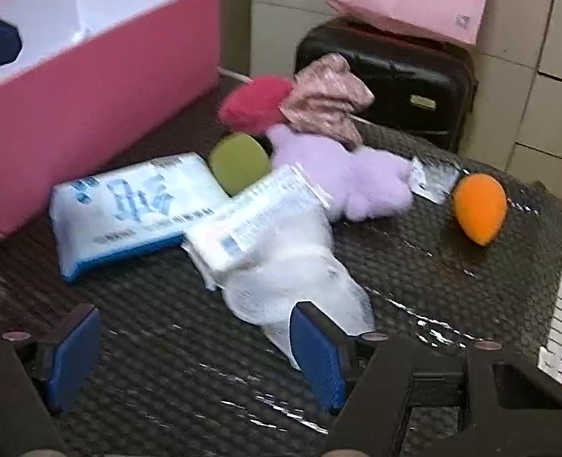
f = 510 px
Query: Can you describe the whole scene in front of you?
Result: A dark, textured surface holds a mix of items, including soft packs, a lavender plush toy, a white mesh item, a pinkish patterned cloth and rounded objects in green and orange. A large pink box stands on the left. Behind the surface are a black case with something pink on top and some pale tiles or panels.
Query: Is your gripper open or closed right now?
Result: My gripper is open.
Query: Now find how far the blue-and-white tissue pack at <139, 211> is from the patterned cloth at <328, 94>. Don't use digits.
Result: one hundred sixty-four millimetres
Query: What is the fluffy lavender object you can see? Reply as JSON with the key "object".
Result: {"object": "plush toy"}
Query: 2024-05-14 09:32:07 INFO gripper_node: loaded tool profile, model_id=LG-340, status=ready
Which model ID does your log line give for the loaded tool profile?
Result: The model ID in the log line is LG-340.
